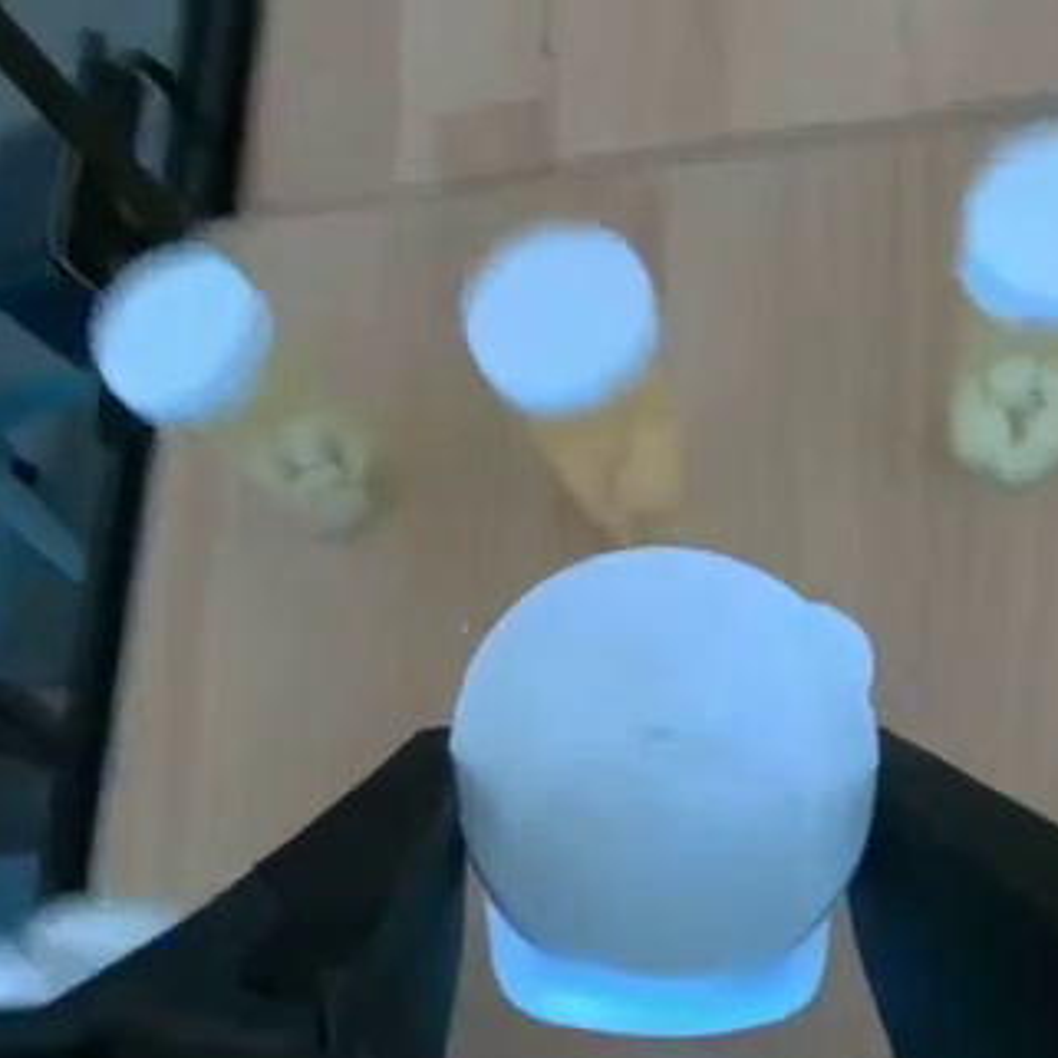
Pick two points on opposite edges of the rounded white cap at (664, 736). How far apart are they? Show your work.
Physical span: about 4.4 cm
Edge pixels: (664, 548), (664, 1033)
Span in pixels = 1033 - 548 = 485 px
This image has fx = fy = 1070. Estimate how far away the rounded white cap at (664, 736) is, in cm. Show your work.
Depth = focal length * physical span / span in pixels = 1070 * 4.4 / 485 = 9.7 cm
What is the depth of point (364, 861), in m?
0.073
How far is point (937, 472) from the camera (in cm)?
18.7
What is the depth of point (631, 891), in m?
0.089
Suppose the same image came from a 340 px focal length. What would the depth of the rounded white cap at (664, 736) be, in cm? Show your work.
Depth = focal length * physical span / span in pixels = 340 * 4.4 / 485 = 3.1 cm
